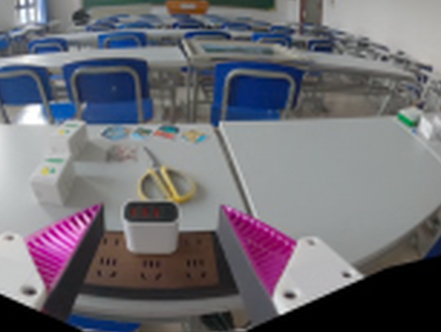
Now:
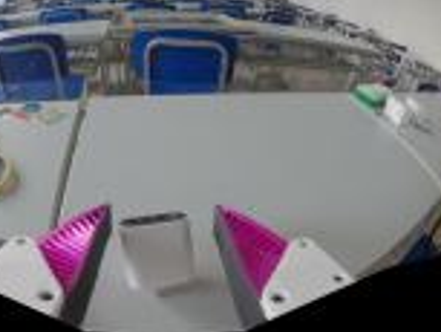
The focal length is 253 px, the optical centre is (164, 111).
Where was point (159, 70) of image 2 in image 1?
[237, 97]
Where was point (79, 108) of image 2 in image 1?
[214, 130]
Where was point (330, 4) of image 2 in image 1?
[361, 26]
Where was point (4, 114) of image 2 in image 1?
[143, 133]
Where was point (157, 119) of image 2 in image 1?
[280, 140]
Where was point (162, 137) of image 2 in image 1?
[291, 152]
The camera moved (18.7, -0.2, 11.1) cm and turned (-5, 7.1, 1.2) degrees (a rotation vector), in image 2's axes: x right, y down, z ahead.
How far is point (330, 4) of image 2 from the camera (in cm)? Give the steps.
Same point in image 1: (361, 26)
Lens distortion: too large to triangulate
Depth by eye ≈ 400.4 cm
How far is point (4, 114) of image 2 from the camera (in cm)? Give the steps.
Same point in image 1: (143, 133)
Lens distortion: too large to triangulate
Depth by eye ≈ 39.1 cm
